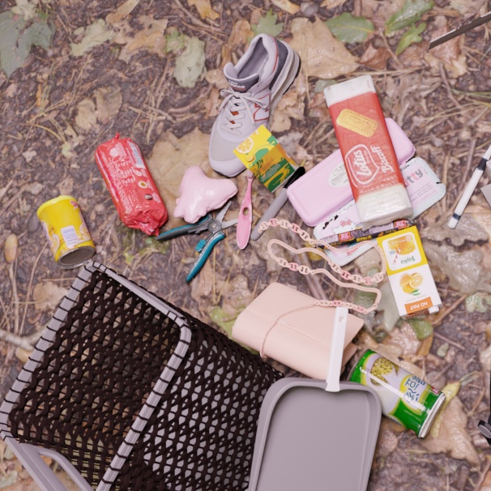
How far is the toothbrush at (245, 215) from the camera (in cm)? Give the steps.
Opposite edges: (248, 171), (241, 249)
Physical span parallel to the image plane ≈ 12.3 cm
Apparent span = √((248 - 241)² + (249 - 171)²) = 78 px
Focal length ≈ 740 px
Distance = focal length × physical span / apparent span = 740 × 12.3 / 78 = 116.7 cm
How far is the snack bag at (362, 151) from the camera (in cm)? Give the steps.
Opposite edges: (347, 80), (389, 222)
Physical span parallel to the image plane ≈ 21.6 cm
Apparent span = √((389 - 347)² + (222 - 80)²) = 148 px
Distance = focal length × physical span / apparent span = 740 × 21.6 / 148 = 108.0 cm
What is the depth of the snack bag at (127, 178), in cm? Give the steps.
Opposite edges: (110, 139), (152, 235)
Physical span parallel to the image plane ≈ 17.0 cm
Apparent span = √((152 - 110)² + (235 - 139)²) = 105 px
Distance = focal length × physical span / apparent span = 740 × 17.0 / 105 = 119.8 cm
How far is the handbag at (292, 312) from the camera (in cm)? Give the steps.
Opposite edges: (315, 238), (265, 358)
Physical span parallel to the image plane ≈ 17.7 cm
Apparent span = √((315 - 265)² + (358 - 238)²) = 130 px
Distance = focal length × physical span / apparent span = 740 × 17.7 / 130 = 100.8 cm
